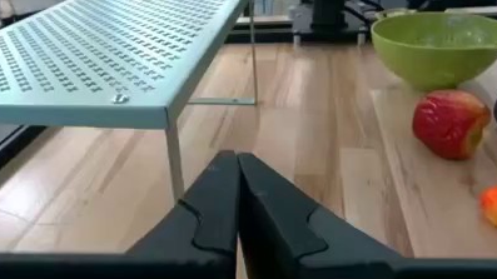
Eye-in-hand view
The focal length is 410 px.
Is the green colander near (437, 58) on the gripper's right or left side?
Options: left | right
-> right
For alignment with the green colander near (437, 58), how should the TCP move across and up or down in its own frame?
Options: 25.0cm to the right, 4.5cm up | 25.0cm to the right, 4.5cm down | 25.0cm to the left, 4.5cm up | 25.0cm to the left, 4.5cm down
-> 25.0cm to the right, 4.5cm down
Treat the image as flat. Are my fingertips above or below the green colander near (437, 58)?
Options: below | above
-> below
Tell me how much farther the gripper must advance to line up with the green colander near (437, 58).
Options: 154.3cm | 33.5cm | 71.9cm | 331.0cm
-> 33.5cm
